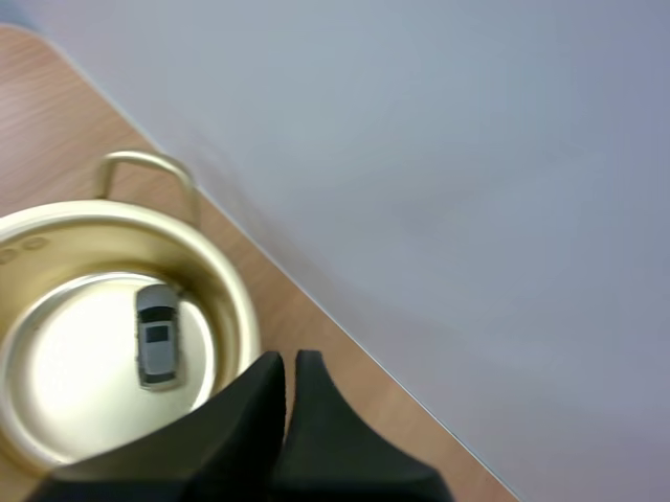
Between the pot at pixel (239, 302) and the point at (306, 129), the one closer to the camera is the point at (306, 129).
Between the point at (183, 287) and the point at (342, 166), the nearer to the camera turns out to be the point at (342, 166).
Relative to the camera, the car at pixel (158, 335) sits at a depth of 0.248 m.
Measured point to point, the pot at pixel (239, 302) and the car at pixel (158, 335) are 0.069 m apart.
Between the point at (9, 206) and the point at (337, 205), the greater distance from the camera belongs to the point at (9, 206).
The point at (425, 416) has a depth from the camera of 0.305 m.
